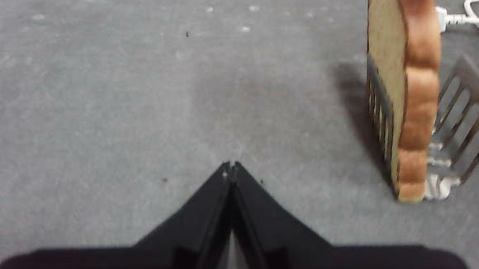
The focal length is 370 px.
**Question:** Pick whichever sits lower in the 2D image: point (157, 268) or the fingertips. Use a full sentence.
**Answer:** In the 2D image, point (157, 268) appears lower than the fingertips.

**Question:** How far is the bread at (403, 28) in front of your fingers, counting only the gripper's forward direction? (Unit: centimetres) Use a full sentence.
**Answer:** The bread at (403, 28) lies ahead of the gripper tips, along the gripper axis, by 10.9 centimetres.

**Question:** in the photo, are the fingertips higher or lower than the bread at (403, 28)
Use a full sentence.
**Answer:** In the photo, the fingertips appear lower than the bread at (403, 28).

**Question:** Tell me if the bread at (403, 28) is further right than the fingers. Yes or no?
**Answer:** Yes.

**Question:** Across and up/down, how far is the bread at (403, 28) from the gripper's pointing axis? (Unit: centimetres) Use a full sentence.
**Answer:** In the end effector's frame, pointing the fingers straight at the bread at (403, 28) calls for a shift of 9.7 centimetres to the right and 3.3 centimetres up.

